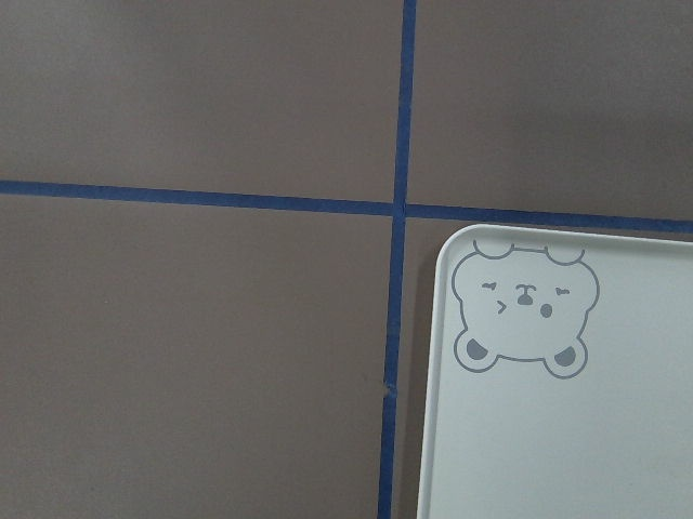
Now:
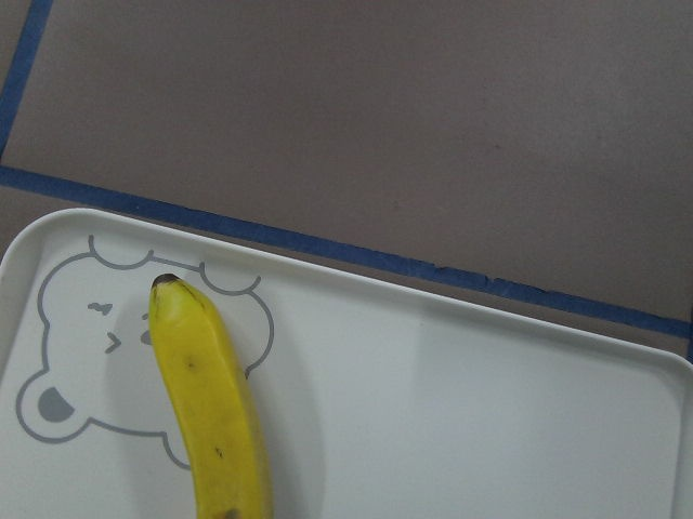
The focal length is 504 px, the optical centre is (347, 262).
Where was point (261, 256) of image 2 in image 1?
[587, 236]
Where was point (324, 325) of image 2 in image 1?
[630, 276]
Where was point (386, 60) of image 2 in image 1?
[641, 77]
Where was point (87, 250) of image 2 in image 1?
[473, 250]
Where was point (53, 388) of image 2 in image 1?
[473, 339]
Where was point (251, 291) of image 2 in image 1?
[580, 260]
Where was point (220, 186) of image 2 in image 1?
[545, 192]
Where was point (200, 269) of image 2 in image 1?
[545, 251]
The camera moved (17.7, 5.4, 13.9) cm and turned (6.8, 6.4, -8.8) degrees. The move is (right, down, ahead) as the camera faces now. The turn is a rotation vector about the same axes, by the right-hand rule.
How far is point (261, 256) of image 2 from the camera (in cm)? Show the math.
Match in image 1: (587, 236)
Lens distortion: small
Without the rotation = (587, 236) rotated by (-6.8, -6.4, 8.8) degrees = (519, 327)
Disparity in x = 519 - 261 = 258 px
Pixels from centre = 519 - 347 = 172 px
Depth = (focal length · move right - pixels from centre · move ahead) / disparity = (504 · 17.7 - 172 · 13.9) / 258 = (8920.8 - 2390.8) / 258 = 6530 / 258 = 25.3 cm
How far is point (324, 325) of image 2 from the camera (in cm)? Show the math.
Match in image 1: (630, 276)
Lens distortion: small
Without the rotation = (630, 276) rotated by (-6.8, -6.4, 8.8) degrees = (554, 371)
Disparity in x = 554 - 324 = 230 px
Pixels from centre = 554 - 347 = 207 px
Depth = (focal length · move right - pixels from centre · move ahead) / disparity = (504 · 17.7 - 207 · 13.9) / 230 = (8920.8 - 2877.3) / 230 = 6043.5 / 230 = 26.3 cm
